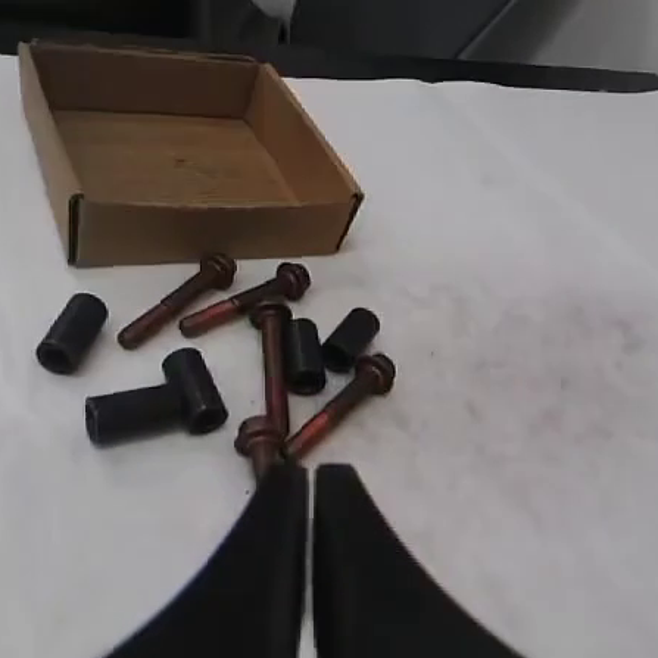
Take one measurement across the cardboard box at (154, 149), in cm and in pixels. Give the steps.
Actual span: about 15.5 cm
Edge pixels: (39, 155), (324, 141)
Apparent span = sqrt((324 - 39)^2 + (155 - 141)^2) = 285 px
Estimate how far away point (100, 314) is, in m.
0.31
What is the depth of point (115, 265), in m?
0.35
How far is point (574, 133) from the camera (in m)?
0.65
